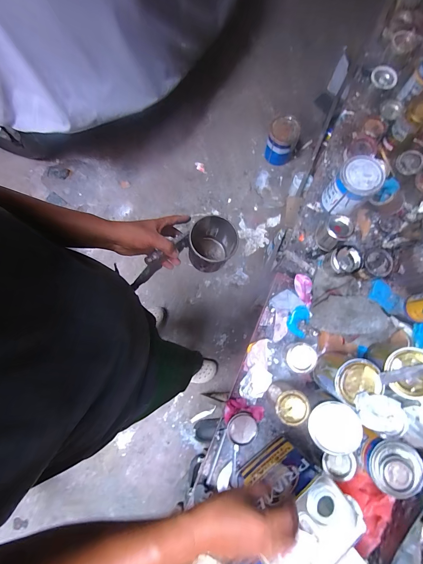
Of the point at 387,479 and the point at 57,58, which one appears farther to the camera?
the point at 57,58

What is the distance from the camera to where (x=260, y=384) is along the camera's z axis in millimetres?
705

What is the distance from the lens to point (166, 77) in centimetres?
110.8

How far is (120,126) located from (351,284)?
160.4cm

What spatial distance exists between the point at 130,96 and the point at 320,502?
1.346 m

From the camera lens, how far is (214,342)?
1361 millimetres

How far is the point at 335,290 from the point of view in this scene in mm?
683

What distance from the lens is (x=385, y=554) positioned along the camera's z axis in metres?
0.567

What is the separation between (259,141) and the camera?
1.537 m

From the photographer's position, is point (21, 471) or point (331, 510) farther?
point (331, 510)

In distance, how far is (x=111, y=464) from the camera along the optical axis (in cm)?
125.7

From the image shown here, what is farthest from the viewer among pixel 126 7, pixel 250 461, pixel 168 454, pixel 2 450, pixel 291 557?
pixel 168 454

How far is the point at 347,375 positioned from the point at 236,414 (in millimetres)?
280

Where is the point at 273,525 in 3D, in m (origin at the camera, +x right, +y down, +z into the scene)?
(0.080, 0.315, 0.346)

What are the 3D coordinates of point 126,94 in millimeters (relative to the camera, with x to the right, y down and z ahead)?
(-331, -725, 1037)

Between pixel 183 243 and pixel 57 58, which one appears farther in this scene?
pixel 57 58

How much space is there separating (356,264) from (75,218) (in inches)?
23.96

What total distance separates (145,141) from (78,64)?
696 millimetres

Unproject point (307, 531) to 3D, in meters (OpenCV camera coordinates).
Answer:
(0.153, 0.396, 0.425)

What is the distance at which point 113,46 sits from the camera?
91.3cm

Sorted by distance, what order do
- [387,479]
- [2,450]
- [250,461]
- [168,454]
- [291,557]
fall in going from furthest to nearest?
[168,454] → [250,461] → [387,479] → [291,557] → [2,450]

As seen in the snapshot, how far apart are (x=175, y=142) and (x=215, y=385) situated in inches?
53.93

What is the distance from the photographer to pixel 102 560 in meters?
0.306
